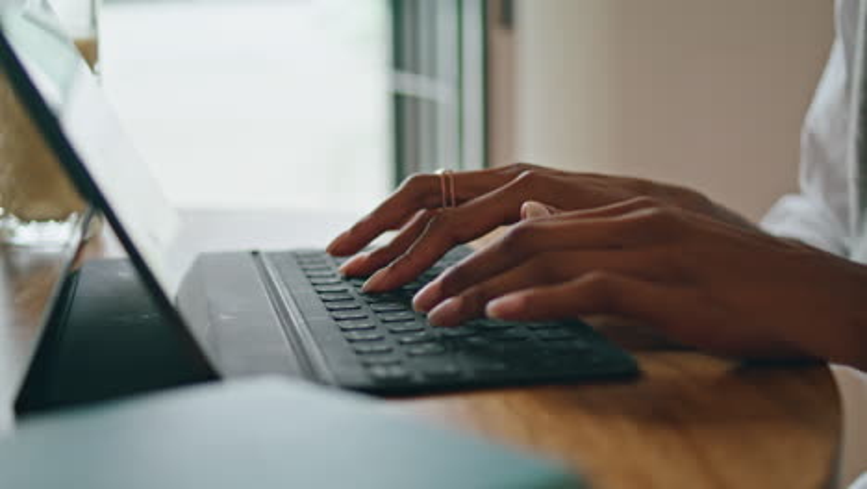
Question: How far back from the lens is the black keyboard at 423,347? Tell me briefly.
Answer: The camera sees the black keyboard at 423,347 at a depth of 0.572 m.

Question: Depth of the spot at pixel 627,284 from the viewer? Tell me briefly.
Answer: The estimated depth of the spot at pixel 627,284 from the camera is 0.575 m.

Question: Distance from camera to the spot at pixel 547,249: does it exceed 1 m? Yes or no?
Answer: No

